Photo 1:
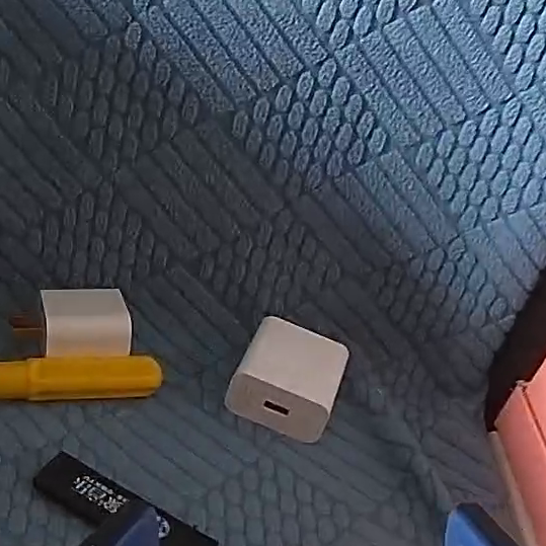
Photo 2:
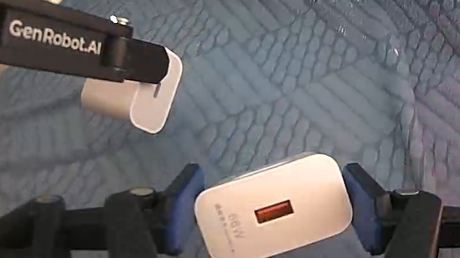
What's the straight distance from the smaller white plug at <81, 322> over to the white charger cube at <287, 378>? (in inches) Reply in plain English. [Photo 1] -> 4.1 in or so.
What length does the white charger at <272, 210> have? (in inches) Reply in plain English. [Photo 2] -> close to 1.7 in
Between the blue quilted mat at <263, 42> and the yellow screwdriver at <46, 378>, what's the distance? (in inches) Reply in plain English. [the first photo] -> They're about 7.3 in apart.
